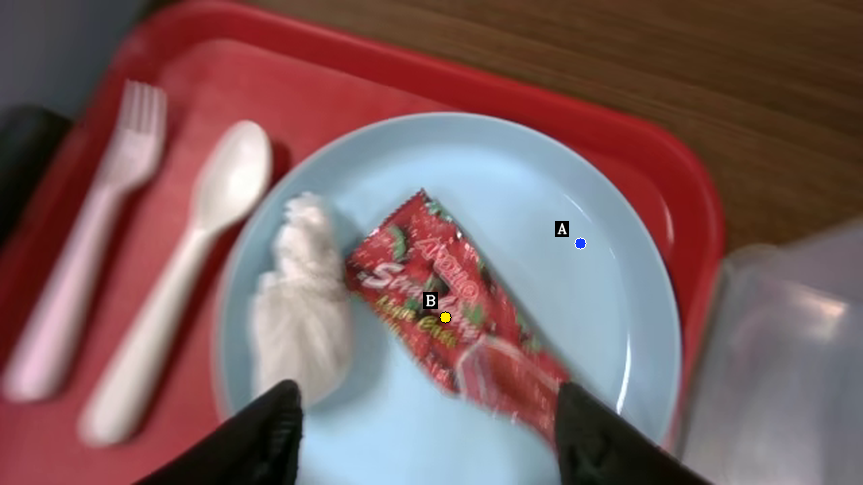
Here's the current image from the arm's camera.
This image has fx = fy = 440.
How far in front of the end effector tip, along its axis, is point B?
8.3 centimetres
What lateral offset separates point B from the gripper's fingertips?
right 0.7 centimetres
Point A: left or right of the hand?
right
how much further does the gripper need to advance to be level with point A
10.0 centimetres
